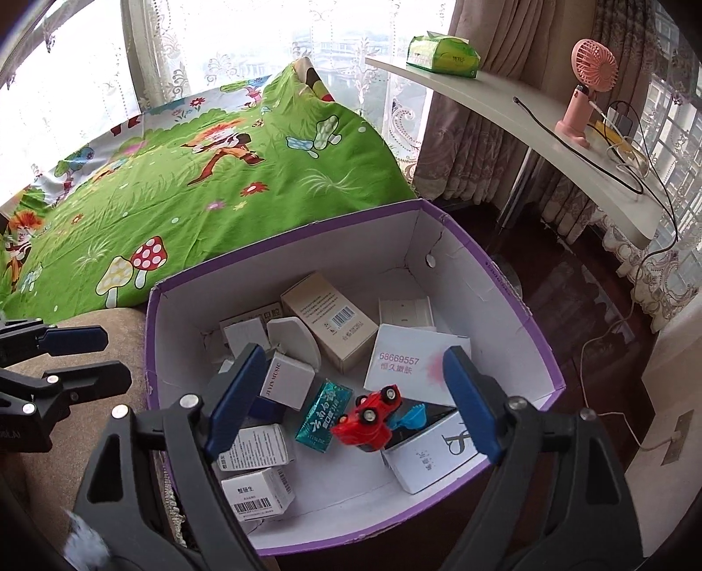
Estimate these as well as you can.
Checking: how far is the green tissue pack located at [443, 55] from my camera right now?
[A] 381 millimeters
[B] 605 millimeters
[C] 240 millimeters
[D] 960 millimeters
A

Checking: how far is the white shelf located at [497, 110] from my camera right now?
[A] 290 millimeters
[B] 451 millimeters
A

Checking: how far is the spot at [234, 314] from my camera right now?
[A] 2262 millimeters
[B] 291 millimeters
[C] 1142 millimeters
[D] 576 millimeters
B

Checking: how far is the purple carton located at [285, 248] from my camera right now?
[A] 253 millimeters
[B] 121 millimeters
A

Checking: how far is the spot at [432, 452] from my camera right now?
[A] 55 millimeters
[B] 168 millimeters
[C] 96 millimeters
B

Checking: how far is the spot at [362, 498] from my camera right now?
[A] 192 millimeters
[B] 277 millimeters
A

